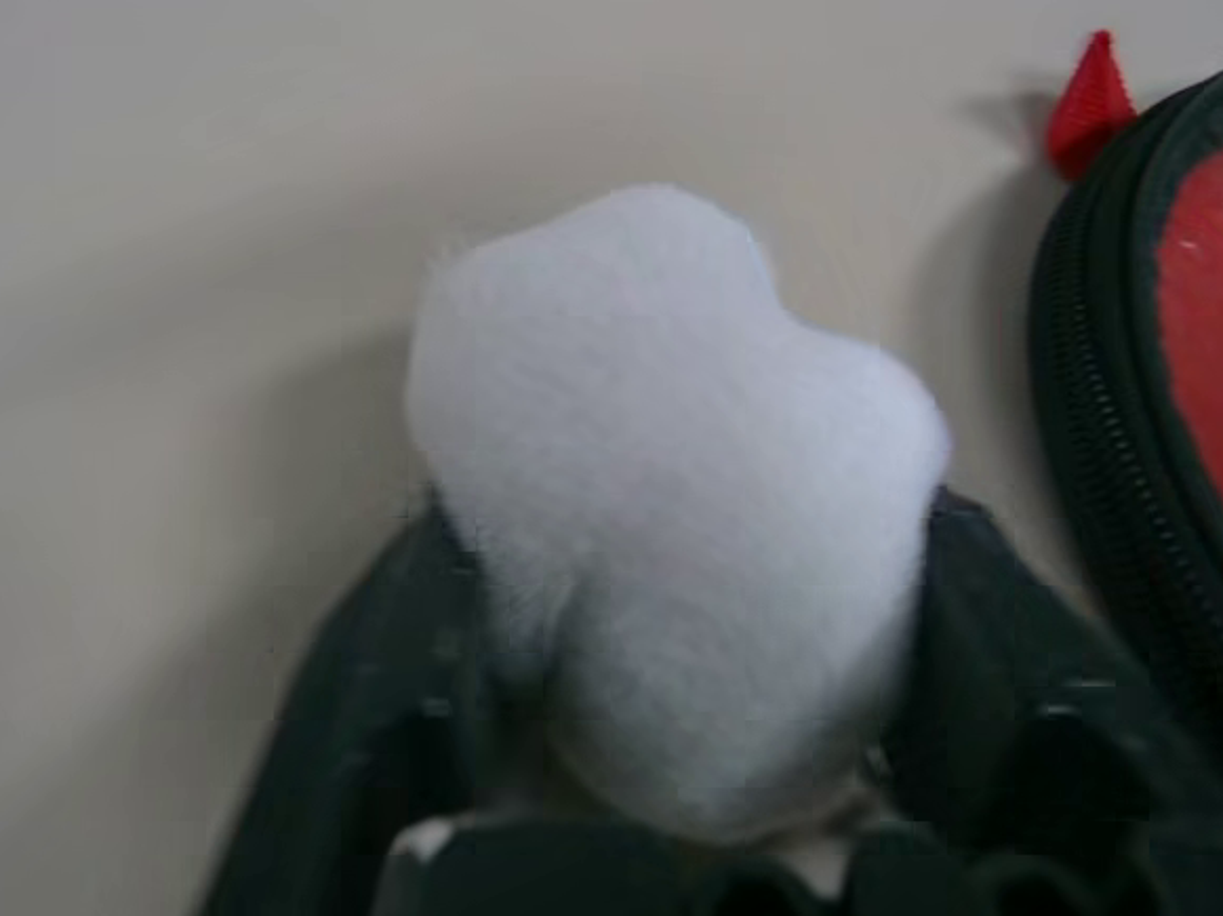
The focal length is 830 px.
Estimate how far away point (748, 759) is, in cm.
7.0
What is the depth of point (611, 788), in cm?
7.6
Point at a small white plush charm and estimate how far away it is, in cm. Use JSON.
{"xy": [687, 479], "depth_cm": 7.1}
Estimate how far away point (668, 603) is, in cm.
7.1
